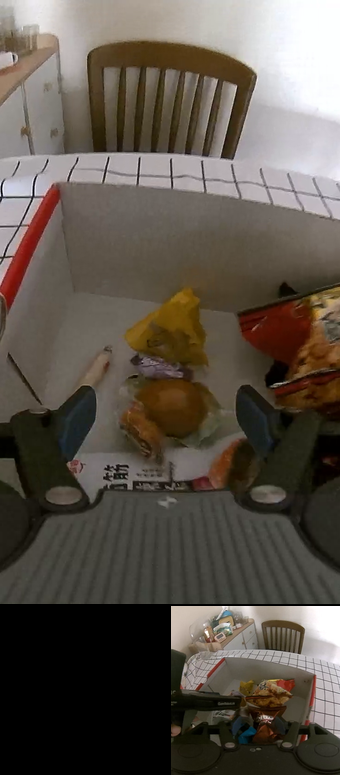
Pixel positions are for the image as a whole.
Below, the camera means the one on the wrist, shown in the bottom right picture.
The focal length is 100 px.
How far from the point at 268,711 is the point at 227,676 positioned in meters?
0.21

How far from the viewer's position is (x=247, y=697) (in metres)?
0.21

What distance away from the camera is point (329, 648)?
754 millimetres

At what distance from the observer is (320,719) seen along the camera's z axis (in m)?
0.22

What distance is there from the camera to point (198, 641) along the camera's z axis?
0.44m

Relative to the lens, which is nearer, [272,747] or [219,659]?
[272,747]

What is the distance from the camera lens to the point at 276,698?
7.23 inches

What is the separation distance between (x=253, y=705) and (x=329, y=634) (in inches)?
41.01

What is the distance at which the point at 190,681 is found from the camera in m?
0.41

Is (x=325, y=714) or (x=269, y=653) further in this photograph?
(x=269, y=653)

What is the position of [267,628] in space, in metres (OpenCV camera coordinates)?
(0.119, -0.648, 0.849)

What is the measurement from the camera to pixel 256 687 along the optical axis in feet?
1.04

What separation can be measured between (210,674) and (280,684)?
0.19m

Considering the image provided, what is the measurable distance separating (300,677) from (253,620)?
3.069 feet

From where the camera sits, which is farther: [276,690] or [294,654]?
[294,654]

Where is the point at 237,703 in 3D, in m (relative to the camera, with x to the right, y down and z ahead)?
(-0.031, 0.023, 0.166)

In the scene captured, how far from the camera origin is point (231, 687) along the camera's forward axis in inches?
13.42

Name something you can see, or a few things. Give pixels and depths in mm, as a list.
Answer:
- crumpled brown foil cookie packet [267, 723]: 167 mm
